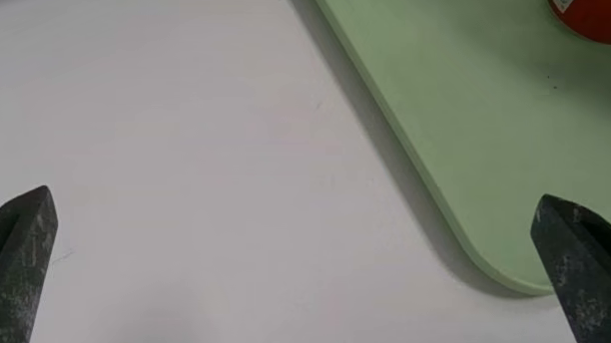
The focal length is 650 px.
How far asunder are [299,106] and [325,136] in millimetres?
19

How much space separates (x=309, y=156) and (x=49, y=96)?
0.117m

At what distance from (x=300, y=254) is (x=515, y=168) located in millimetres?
105

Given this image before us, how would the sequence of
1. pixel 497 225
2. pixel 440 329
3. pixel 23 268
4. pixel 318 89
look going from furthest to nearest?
pixel 318 89
pixel 497 225
pixel 440 329
pixel 23 268

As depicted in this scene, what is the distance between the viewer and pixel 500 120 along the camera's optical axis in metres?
0.303

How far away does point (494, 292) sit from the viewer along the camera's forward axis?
0.264 m

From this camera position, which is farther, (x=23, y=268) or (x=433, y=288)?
(x=433, y=288)

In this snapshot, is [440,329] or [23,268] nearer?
[23,268]

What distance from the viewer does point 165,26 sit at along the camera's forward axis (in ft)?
0.994

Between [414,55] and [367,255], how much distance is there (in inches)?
4.13

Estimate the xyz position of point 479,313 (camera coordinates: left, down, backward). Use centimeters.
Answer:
(-6.8, 5.7, -25.8)

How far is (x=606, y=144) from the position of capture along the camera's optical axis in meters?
0.306

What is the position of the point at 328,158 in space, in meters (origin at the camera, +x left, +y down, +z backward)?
(-0.009, -0.005, -0.282)

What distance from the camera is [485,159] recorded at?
29.1 cm

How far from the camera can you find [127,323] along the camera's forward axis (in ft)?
0.767

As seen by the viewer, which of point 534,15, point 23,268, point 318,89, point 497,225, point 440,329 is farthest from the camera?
point 534,15

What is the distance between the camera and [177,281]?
0.803 feet

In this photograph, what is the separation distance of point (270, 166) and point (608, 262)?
18.3 cm

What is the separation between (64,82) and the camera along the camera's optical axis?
0.280 m

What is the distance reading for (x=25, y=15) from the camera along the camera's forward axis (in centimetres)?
29.4

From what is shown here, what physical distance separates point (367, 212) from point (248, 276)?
0.191ft

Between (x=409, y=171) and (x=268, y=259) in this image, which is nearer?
(x=268, y=259)

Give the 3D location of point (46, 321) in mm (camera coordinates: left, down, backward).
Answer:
(97, 56, -229)
